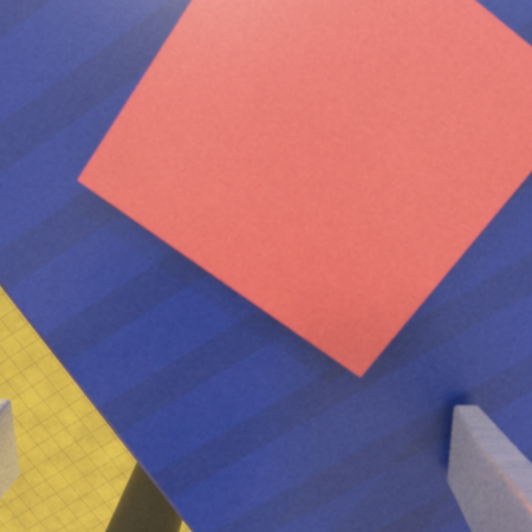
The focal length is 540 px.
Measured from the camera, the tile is 96 mm away.
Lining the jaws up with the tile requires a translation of 19 mm right and 62 mm up.
